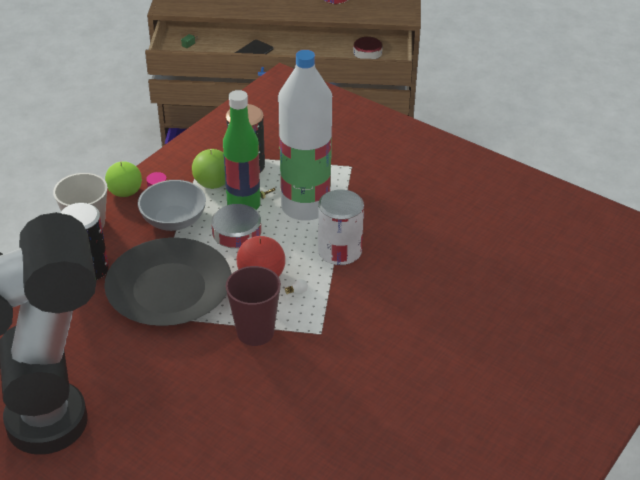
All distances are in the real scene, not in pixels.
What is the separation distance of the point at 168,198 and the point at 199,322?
300 millimetres

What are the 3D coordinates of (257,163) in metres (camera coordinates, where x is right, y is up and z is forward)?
(-0.107, 0.131, 1.868)

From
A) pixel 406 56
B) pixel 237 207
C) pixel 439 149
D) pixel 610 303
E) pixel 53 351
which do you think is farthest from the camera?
pixel 406 56

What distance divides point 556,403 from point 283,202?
0.598 metres

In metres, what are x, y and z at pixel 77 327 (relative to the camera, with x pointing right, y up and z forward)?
(-0.382, -0.138, 1.714)

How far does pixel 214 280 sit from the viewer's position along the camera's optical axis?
1780 millimetres

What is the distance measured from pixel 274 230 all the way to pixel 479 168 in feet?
1.362

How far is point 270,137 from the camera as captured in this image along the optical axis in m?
2.089

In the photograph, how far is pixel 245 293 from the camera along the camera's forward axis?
1.692 meters

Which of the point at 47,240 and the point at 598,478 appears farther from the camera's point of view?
the point at 598,478

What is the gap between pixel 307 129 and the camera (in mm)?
1777

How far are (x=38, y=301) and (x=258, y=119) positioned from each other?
687 mm

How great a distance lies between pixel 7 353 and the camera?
4.818 feet

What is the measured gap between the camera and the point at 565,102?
3746 millimetres

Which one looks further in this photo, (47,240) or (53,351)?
(53,351)

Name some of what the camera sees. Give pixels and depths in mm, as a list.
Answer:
- can (235, 225): 1844 mm
- bottle (304, 139): 1790 mm

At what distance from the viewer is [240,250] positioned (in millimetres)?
1760

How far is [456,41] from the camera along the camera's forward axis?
4.035 m
